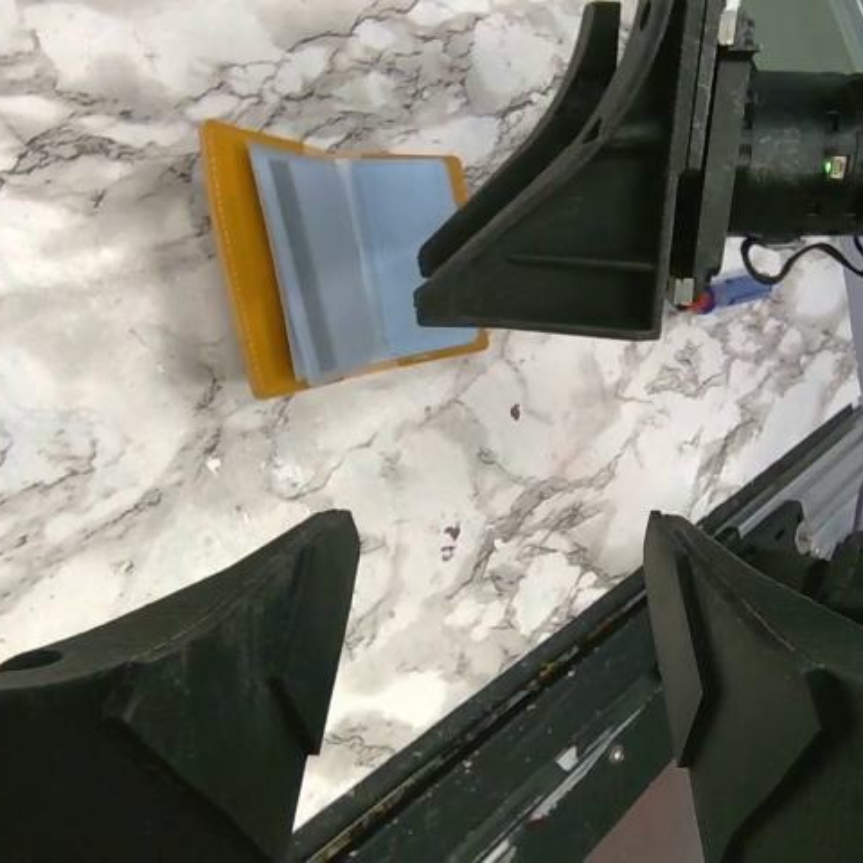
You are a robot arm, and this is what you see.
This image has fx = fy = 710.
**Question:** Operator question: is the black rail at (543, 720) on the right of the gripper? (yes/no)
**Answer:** Yes.

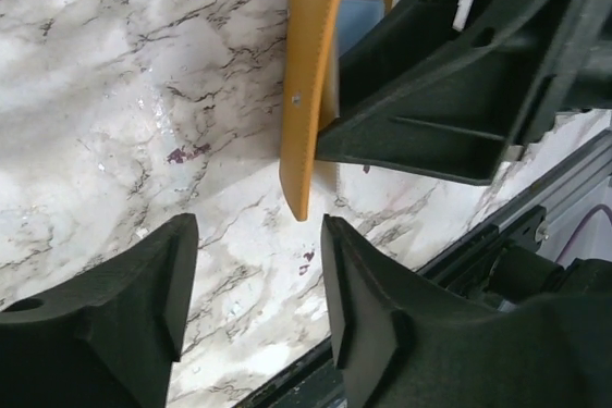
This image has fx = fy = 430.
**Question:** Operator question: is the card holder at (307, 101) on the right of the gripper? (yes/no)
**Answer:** Yes.

